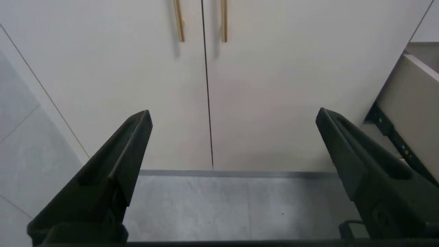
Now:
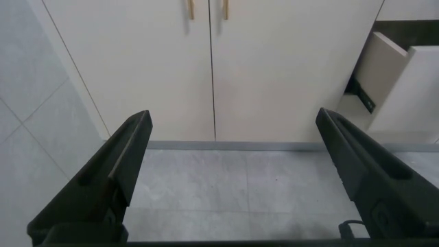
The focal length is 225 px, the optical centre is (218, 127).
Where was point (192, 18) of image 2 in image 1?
[182, 40]
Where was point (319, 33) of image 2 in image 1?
[338, 57]
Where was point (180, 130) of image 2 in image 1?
[172, 159]
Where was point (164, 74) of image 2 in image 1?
[152, 102]
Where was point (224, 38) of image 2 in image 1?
[223, 62]
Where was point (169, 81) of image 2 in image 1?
[157, 109]
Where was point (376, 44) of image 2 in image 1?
[407, 69]
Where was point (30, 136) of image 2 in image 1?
out of view
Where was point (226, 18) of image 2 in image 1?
[224, 41]
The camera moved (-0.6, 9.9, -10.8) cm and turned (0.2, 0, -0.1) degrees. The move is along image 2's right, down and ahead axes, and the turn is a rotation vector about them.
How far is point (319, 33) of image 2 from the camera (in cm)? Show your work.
Match in image 1: (338, 57)
Lens distortion: small
Without the rotation = (338, 57) rotated by (-0.2, 0, 0.1) degrees = (338, 58)
Shift in y = 58 - 33 = 25 px
Pixels from centre = 58 - 127 = -69 px
Depth = (focal length * move down - pixels from centre * move ahead) / shift = (225 * 9.9 - (-69) * (-10.8)) / 25 = (2227.5 - 745.2) / 25 = 1482.3 / 25 = 59.3 cm
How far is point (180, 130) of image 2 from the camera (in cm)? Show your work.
Match in image 1: (172, 159)
Lens distortion: small
Without the rotation = (172, 159) rotated by (-0.2, 0, 0.1) degrees = (172, 160)
Shift in y = 160 - 130 = 30 px
Pixels from centre = 160 - 127 = 33 px
Depth = (focal length * move down - pixels from centre * move ahead) / shift = (225 * 9.9 - 33 * (-10.8)) / 30 = (2227.5 - (-356.4)) / 30 = 2583.9 / 30 = 86.1 cm
